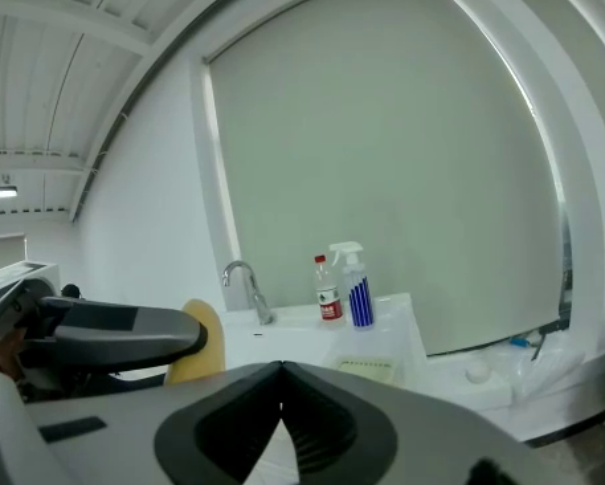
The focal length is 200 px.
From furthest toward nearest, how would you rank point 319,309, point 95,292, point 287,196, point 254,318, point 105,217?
1. point 95,292
2. point 105,217
3. point 287,196
4. point 254,318
5. point 319,309

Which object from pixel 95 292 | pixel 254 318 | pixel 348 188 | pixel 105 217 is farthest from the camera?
pixel 95 292

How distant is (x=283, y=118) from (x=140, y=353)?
1123 mm

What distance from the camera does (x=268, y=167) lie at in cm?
98.6

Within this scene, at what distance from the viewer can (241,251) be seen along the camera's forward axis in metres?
1.048

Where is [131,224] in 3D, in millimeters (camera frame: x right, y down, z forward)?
(-1328, -170, 1252)

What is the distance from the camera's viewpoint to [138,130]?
1.265m

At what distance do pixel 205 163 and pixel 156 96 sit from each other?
38.50 inches

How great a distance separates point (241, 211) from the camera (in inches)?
41.19

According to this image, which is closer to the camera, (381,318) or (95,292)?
(381,318)

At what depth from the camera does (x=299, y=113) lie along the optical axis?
922mm

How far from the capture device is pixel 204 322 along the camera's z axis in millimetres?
93

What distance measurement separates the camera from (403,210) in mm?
781

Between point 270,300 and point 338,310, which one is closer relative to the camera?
point 338,310

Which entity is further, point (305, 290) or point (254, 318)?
point (305, 290)

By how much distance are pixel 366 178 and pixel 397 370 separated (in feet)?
2.398

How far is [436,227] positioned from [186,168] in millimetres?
1256

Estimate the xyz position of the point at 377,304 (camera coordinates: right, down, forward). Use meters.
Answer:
(0.235, 0.186, 0.585)

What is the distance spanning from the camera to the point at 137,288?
4.062 ft

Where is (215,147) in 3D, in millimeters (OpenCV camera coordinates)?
(-513, -582, 1091)

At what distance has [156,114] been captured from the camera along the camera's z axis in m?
1.153

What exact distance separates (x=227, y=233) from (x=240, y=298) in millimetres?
356

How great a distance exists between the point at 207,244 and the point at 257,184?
1.311 ft
